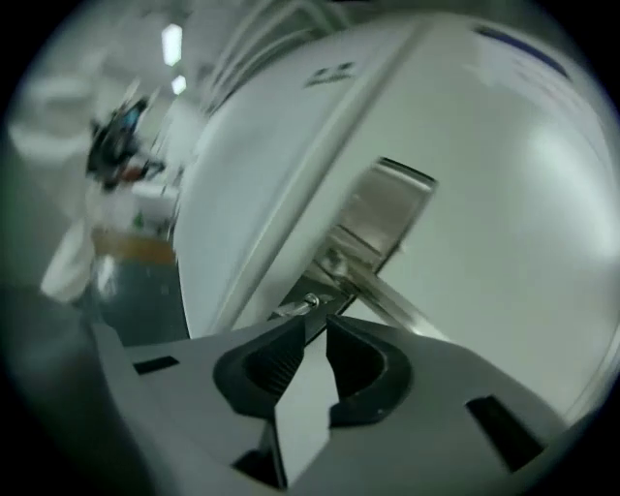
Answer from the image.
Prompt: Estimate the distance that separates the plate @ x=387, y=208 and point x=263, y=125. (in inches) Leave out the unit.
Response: 25.8

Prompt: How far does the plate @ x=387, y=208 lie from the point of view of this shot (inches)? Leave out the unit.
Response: 6.7

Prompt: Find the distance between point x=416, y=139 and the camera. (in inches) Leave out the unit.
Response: 6.5

